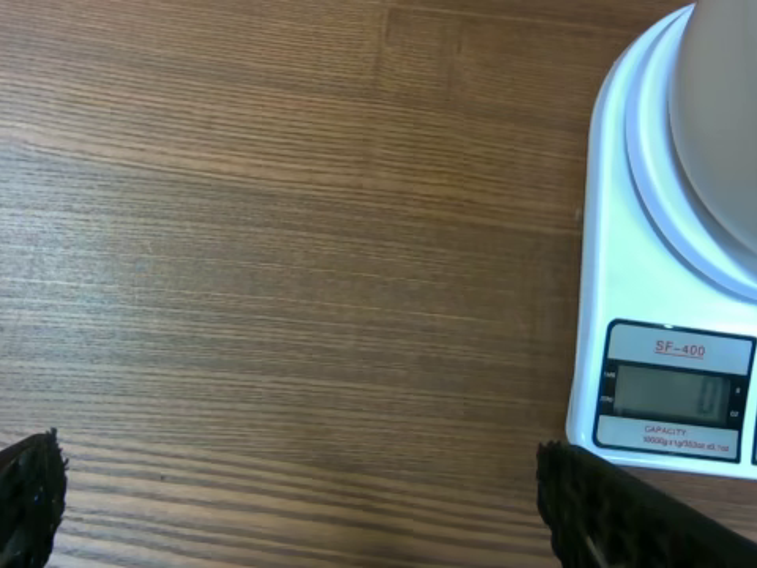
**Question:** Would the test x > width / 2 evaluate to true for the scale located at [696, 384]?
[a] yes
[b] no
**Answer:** a

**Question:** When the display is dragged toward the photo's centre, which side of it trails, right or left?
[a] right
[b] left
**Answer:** a

